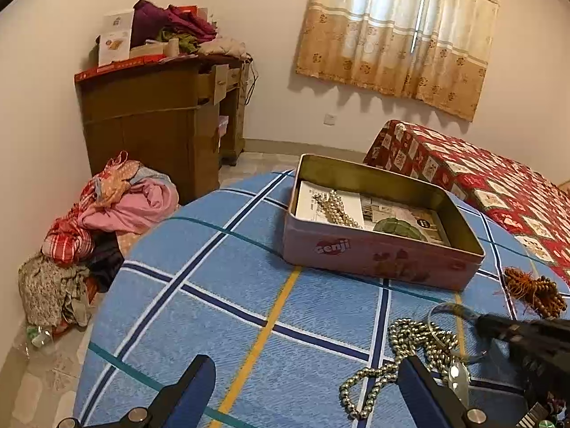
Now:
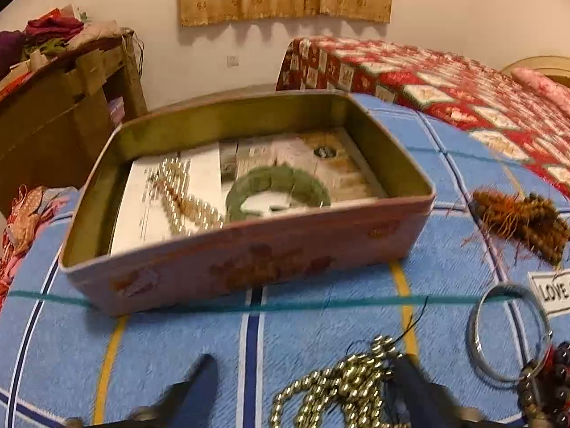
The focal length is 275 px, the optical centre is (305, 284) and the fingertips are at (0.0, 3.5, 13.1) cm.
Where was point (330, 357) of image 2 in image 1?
[423, 319]
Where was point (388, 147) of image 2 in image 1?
[463, 229]
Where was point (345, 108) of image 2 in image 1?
[442, 198]
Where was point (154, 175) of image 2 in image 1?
[317, 196]
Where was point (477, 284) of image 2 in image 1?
[499, 316]
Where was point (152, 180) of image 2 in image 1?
[316, 198]
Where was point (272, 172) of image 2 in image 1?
[398, 223]
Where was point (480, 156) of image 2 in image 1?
[516, 251]
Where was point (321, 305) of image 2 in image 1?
[419, 296]
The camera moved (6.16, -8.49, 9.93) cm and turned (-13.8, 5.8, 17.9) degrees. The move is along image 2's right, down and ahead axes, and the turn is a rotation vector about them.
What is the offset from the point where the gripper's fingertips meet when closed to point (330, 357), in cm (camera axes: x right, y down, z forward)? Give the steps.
In image 1: (423, 319)
Lens distortion: small
Corrected for the turn = (423, 319) rotated by (13.8, -5.8, -17.9) degrees = (388, 220)
Parallax in y = 220 - 357 = -137 px
Pixels from centre = 220 - 284 = -64 px
Depth = (focal length · move down - pixels from centre · move ahead) / parallax = (275 · (-8.49) - (-64) · 9.93) / (-137) = (-2334.75 - (-635.52)) / (-137) = -1699.23 / (-137) = 12.4 cm
Right of the camera ≈ 1.2 cm
Down from the camera ≈ 3.4 cm
Offset = (right, down, depth) - fingertips = (1.2, 3.4, 12.4) - (0.0, 3.5, 13.1) = (1.2, -0.1, -0.7) cm
Between the fingers? yes
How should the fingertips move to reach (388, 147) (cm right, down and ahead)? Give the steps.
In image 1: (463, 229)
Lens distortion: too large to triangulate
Depth by eye ≈ 15.6 cm
Right of the camera ≈ 5.4 cm
Down from the camera ≈ -8.8 cm
Offset = (right, down, depth) - fingertips = (5.4, -8.8, 15.6) - (0.0, 3.5, 13.1) = (5.4, -12.3, 2.5) cm
Between the fingers? no
